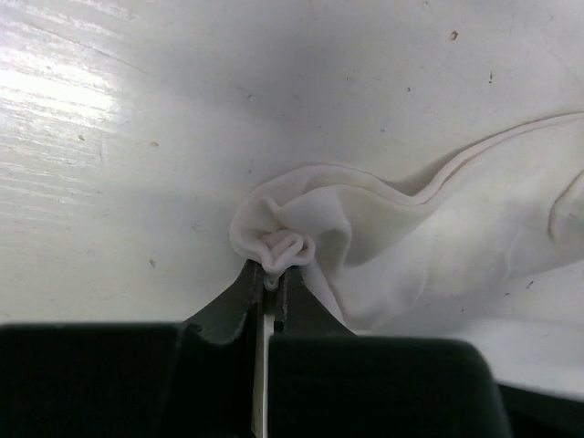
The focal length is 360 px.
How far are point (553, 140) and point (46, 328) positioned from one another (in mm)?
195

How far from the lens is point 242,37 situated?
0.110 metres

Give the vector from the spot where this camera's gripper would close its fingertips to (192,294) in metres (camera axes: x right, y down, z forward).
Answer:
(-0.038, 0.015, 0.011)

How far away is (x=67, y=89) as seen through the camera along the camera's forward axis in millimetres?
106

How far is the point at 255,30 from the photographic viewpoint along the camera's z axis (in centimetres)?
11.0

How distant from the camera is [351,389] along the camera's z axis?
31 mm

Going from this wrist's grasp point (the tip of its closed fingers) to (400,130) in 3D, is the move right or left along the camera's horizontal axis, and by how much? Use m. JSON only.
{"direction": "right", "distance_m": 0.049}

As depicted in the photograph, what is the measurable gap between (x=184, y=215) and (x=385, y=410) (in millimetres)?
120

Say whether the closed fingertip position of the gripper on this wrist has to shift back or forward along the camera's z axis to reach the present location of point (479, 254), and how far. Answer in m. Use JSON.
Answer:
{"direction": "forward", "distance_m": 0.042}

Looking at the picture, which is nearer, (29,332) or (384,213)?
(29,332)

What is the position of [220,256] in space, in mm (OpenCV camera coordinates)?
(-30, 15, 153)

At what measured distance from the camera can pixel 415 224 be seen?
0.544 ft

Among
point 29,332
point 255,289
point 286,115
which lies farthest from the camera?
point 286,115

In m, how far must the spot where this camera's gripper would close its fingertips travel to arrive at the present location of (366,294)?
0.059

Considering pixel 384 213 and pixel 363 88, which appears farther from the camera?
pixel 384 213

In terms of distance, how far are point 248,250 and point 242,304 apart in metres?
0.051

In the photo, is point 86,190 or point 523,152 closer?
point 86,190

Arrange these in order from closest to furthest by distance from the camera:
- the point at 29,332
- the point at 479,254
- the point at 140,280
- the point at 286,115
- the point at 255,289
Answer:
the point at 29,332, the point at 255,289, the point at 286,115, the point at 140,280, the point at 479,254

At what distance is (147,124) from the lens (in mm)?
117

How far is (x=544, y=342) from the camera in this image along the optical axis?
10.61 inches

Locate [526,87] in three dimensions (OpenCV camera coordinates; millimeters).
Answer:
(96, -55, 144)

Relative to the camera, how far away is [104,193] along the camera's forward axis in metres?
0.125

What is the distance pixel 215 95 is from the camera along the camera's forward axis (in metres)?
0.117

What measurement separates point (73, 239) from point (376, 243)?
12.5cm

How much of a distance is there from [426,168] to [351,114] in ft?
0.149

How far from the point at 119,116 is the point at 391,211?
4.32 inches

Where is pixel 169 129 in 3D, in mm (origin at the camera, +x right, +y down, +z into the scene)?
(-41, -31, 119)
